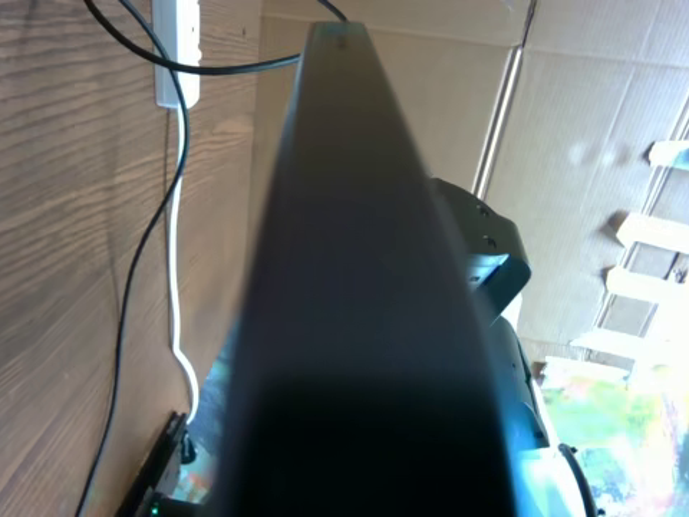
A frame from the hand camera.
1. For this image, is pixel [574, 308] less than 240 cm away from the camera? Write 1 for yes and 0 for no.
1
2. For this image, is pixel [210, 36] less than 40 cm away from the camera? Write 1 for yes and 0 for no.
0
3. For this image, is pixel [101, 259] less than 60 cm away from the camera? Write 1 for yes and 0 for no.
1
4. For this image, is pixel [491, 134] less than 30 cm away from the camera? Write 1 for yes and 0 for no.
0
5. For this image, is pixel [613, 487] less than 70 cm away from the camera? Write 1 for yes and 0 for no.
0
